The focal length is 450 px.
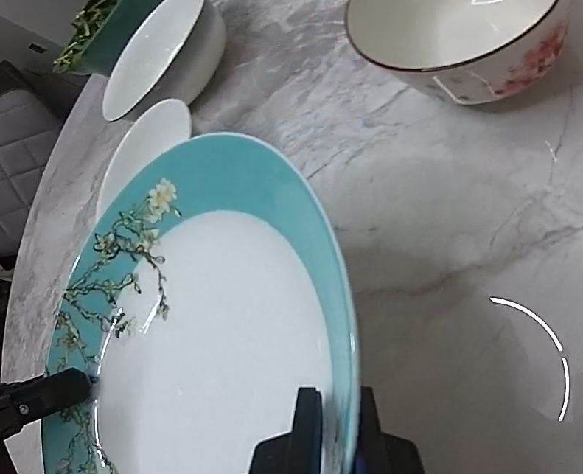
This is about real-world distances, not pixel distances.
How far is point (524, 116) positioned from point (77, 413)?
0.869ft

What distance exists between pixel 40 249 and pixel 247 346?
58.4 cm

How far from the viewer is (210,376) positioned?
0.159 meters

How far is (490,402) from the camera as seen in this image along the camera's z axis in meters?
0.163

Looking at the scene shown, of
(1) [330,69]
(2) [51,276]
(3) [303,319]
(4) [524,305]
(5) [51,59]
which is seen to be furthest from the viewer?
(5) [51,59]

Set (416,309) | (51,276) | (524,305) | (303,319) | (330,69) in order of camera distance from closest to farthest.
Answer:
(303,319)
(524,305)
(416,309)
(330,69)
(51,276)

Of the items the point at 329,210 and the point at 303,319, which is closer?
the point at 303,319

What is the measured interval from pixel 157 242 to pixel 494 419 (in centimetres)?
16.6

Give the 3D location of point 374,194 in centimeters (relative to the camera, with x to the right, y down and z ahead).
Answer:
(4.4, -2.2, 23.5)

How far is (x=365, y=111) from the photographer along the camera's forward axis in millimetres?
259

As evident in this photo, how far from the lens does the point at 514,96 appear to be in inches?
7.79

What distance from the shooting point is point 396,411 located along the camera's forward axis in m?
0.189

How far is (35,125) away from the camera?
1047 millimetres

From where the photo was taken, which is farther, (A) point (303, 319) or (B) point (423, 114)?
(B) point (423, 114)

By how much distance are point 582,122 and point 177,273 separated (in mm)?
193

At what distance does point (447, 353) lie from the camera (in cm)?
18.3

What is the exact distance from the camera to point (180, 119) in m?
0.296

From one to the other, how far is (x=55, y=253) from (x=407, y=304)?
515 millimetres

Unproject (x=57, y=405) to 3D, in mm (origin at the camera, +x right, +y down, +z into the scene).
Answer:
(-114, 77, 185)

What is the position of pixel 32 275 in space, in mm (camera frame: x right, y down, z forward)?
(-397, 48, 608)

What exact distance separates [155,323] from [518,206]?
0.551 feet

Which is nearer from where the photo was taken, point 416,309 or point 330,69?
point 416,309

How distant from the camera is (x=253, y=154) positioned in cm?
15.5
